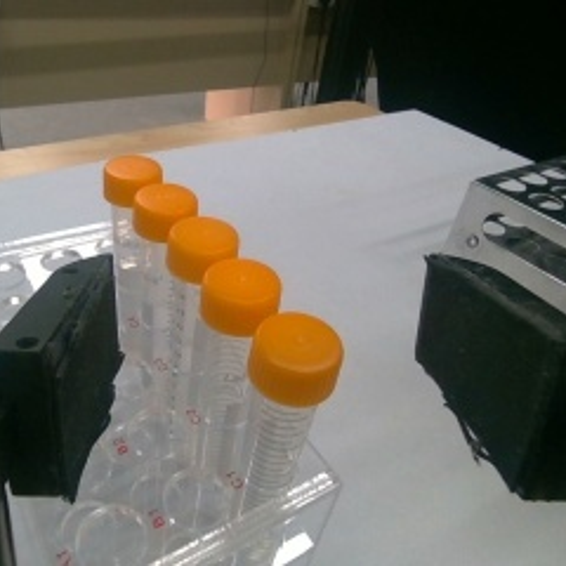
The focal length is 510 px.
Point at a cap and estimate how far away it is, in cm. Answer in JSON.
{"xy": [295, 359], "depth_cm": 11.3}
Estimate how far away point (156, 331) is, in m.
0.186
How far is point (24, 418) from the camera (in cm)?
7.3
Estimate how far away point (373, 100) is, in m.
1.585
